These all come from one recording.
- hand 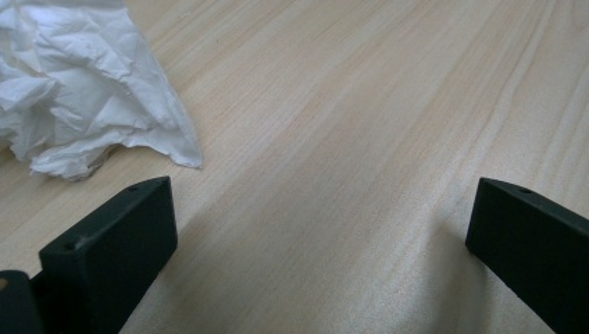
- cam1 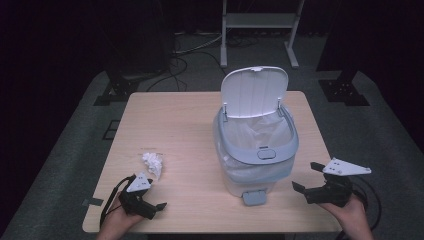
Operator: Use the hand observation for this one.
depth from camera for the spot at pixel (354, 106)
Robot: ~12.4 centimetres
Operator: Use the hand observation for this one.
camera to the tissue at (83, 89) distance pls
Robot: ~8.9 centimetres
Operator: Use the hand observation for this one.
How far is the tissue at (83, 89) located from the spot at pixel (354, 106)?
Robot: ~9.4 centimetres
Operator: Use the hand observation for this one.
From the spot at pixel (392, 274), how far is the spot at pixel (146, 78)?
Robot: ~10.0 centimetres
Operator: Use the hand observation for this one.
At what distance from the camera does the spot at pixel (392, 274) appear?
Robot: ~9.5 centimetres
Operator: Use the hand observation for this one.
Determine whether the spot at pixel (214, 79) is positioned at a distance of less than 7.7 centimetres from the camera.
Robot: No
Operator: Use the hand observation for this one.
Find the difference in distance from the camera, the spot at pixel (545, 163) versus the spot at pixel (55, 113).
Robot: ~2.5 centimetres
